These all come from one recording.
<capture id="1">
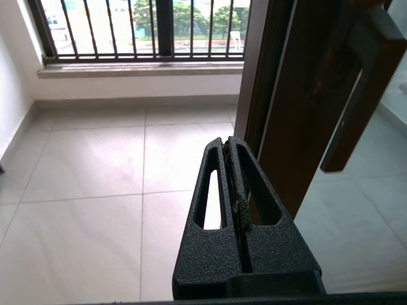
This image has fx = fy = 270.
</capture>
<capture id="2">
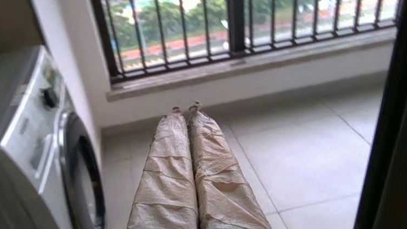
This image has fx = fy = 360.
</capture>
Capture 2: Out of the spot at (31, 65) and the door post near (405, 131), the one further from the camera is the spot at (31, 65).
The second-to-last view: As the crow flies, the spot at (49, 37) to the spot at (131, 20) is 0.53 m.
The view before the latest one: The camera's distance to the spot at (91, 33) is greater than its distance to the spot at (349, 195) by 0.26 m.
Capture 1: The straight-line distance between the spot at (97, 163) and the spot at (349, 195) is 1.42 m.
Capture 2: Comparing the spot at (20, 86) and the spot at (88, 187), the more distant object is the spot at (88, 187).
